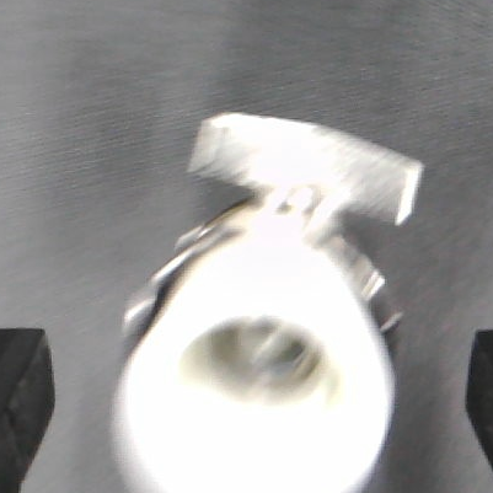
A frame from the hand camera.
### What's the approach-axis offset to the valve near (262, 363) from the fingertips?
53 mm

### how much do we translate the arm in the plane at right angles to the fingers to target the valve near (262, 363)
right by 1 mm and down by 38 mm

